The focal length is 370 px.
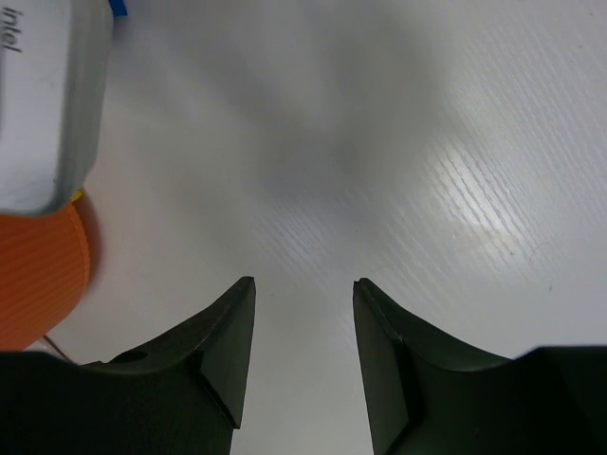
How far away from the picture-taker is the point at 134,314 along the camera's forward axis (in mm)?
281

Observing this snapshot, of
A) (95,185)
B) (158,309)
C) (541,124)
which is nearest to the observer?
(541,124)

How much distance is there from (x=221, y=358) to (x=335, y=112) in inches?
5.92

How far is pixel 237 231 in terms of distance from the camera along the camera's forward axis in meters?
0.238

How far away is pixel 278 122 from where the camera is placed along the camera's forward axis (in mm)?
210

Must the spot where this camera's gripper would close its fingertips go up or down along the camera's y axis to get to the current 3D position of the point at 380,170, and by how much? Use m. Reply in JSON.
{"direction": "up", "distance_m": 0.056}

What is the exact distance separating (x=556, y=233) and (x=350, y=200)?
112 millimetres

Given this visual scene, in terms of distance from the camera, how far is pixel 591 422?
0.031 metres

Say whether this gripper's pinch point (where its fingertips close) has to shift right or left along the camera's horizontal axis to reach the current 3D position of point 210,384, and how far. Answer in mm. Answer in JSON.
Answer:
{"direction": "left", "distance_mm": 19}

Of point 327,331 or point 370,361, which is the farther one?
point 327,331

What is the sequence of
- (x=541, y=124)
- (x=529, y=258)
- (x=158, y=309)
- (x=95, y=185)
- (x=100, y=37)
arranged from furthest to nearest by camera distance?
(x=158, y=309) > (x=95, y=185) > (x=529, y=258) > (x=541, y=124) > (x=100, y=37)

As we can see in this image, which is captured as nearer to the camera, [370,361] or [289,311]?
[370,361]

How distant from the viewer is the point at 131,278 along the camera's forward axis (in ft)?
0.885

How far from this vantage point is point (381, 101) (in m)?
0.195

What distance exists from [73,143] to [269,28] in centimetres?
16.4

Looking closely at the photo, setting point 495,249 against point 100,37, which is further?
point 495,249

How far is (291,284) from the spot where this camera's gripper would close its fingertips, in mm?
96

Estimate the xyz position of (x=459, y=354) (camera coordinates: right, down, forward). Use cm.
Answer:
(3.0, 2.4, 7.4)

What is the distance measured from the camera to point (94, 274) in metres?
0.276

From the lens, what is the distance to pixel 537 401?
3.8 cm

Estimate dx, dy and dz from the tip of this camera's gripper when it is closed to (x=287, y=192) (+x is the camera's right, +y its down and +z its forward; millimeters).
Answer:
(-11, -45, 74)

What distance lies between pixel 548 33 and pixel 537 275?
0.123 metres

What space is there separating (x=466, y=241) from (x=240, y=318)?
5.77 inches

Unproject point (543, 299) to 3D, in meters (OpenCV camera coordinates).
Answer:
(0.134, 0.038, 0.212)

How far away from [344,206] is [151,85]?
0.441ft

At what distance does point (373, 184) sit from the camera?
21.0cm

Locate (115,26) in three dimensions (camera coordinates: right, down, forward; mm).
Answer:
(-112, -118, 211)
